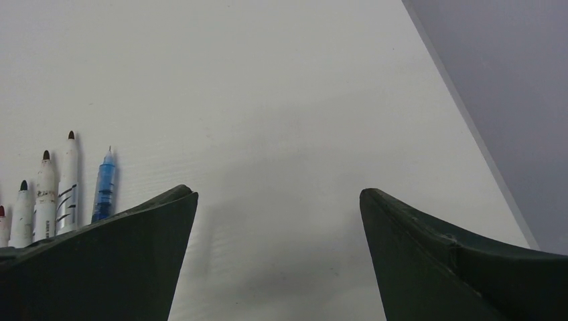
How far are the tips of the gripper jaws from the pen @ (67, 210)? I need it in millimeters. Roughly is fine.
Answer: Approx. 129 millimeters
